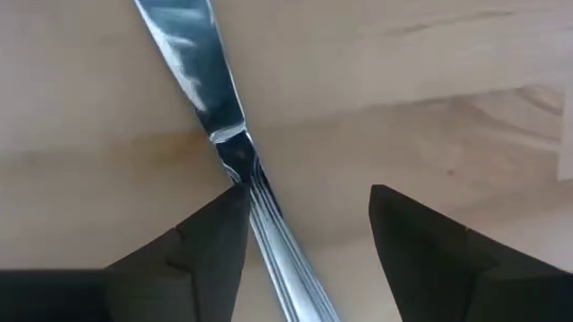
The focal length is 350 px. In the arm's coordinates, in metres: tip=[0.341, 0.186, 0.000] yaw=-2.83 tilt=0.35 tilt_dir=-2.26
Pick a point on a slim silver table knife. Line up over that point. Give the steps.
Slim silver table knife: at (205, 85)
Where the gripper would land: (303, 188)
Offset right in the image: about -0.033 m
Offset up in the image: about 0.035 m
Image right, in the arm's axes = (cos(yaw), sin(yaw)) = (cos(-2.83), sin(-2.83)) = (-0.952, -0.307)
Image up, in the arm's axes = (-sin(yaw), cos(yaw)) = (0.307, -0.952)
Move = offset right * image right + offset up * image up = -0.033 * (-0.952, -0.307) + 0.035 * (0.307, -0.952) = (0.042, -0.023) m
Target = tip + move = (0.341, 0.186) + (0.042, -0.023) = (0.383, 0.163) m
Length of the move = sqrt(0.042^2 + (-0.023)^2) = 0.048 m
Lined up before the move (within 0.02 m)? 0.048 >= 0.02, so no
